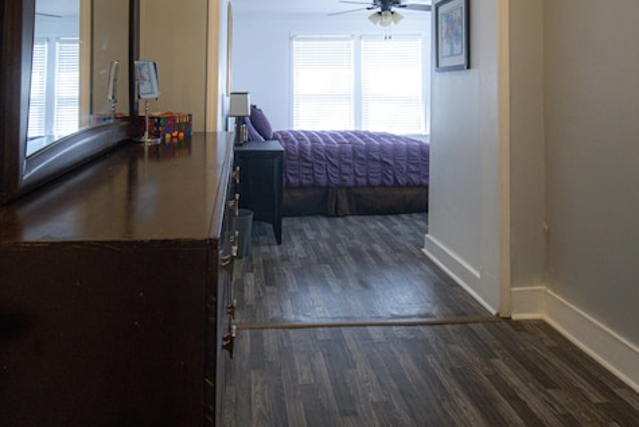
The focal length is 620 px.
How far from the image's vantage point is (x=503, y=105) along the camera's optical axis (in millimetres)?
3037

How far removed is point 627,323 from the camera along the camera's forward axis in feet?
7.73

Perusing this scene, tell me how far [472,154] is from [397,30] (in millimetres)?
6320

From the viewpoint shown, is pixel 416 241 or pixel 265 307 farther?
pixel 416 241

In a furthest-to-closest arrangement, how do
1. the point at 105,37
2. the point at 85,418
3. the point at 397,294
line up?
1. the point at 397,294
2. the point at 105,37
3. the point at 85,418

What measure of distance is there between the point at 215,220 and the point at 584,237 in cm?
215

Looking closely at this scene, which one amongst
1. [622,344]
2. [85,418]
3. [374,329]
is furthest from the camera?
[374,329]

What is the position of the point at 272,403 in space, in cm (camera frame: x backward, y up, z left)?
(-223, -68, 17)

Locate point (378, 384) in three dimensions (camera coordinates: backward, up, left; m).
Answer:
(-2.38, -0.65, -0.23)

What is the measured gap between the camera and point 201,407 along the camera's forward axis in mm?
881

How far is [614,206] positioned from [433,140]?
1.95 m

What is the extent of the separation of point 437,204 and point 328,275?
0.92 meters

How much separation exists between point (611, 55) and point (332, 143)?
3952mm

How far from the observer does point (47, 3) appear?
135cm

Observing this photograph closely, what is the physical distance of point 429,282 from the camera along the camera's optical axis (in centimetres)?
380

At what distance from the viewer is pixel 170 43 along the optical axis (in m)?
3.03

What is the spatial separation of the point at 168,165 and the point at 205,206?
697 mm

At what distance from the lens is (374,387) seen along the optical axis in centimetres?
235

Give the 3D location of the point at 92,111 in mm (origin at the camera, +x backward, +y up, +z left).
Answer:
(-1828, 295, 655)

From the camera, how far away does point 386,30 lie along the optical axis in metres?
9.22

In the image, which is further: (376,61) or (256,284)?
(376,61)

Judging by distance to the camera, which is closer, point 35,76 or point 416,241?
point 35,76

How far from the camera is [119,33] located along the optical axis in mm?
2308
